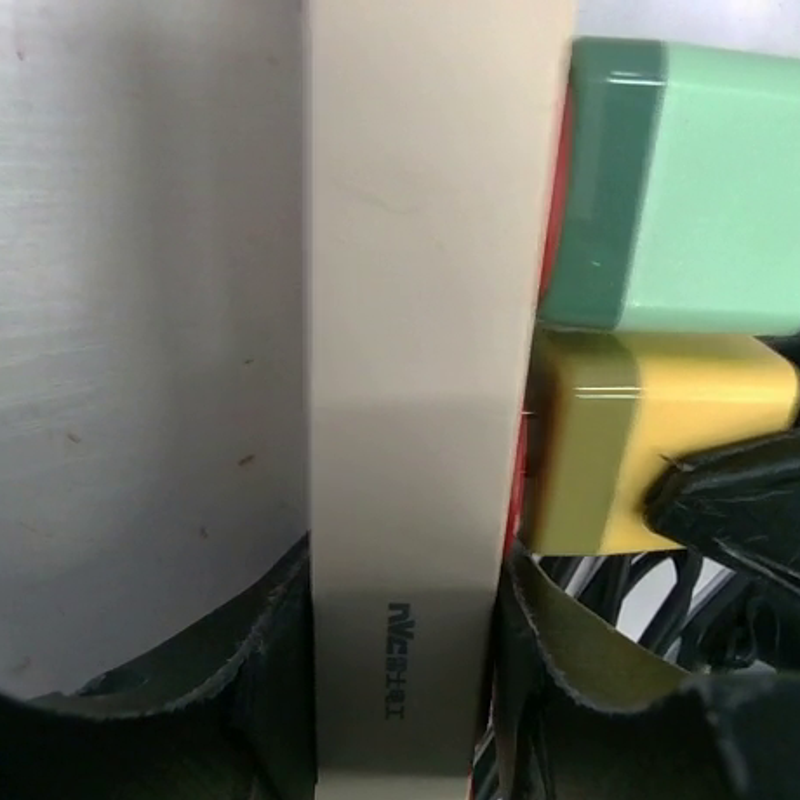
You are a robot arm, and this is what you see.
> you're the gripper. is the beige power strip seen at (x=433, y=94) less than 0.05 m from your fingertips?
No.
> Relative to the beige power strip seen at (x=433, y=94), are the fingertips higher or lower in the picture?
Lower.
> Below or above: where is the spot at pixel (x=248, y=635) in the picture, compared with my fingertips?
Below.
